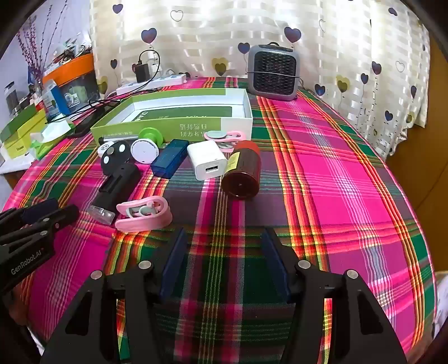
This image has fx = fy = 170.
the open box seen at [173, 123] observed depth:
19 cm
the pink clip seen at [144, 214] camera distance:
13 cm
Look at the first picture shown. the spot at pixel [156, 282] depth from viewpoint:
7 cm
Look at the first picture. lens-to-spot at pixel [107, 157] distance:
18 cm
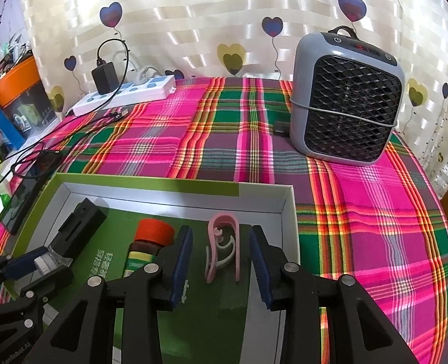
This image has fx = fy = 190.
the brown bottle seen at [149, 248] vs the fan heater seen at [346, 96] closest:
the brown bottle
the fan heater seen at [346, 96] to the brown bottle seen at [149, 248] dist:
19 cm
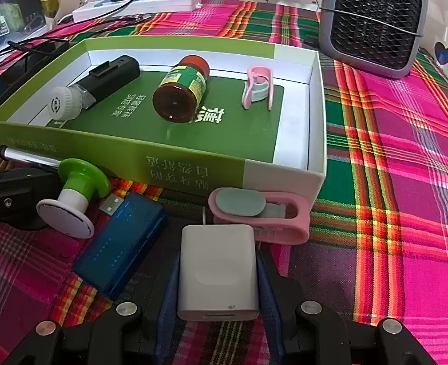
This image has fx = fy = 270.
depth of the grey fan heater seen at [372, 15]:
21 cm
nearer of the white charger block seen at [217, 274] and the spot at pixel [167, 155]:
the white charger block seen at [217, 274]
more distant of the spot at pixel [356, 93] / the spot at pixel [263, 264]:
the spot at pixel [356, 93]
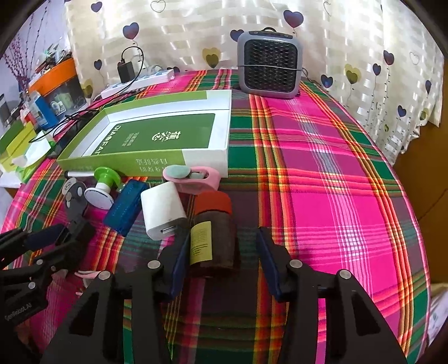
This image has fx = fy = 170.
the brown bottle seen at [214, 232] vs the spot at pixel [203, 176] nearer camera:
the brown bottle seen at [214, 232]
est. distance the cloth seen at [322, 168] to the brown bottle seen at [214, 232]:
14 cm
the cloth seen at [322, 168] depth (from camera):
17 cm
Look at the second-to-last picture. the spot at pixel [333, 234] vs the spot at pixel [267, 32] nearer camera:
the spot at pixel [333, 234]
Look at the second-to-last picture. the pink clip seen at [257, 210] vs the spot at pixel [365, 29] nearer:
the pink clip seen at [257, 210]
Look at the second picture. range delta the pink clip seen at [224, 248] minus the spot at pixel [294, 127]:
-6 cm
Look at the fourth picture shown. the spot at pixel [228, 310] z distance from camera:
9 cm
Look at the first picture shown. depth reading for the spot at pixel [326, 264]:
10 cm
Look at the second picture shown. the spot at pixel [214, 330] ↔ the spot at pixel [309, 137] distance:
18 cm
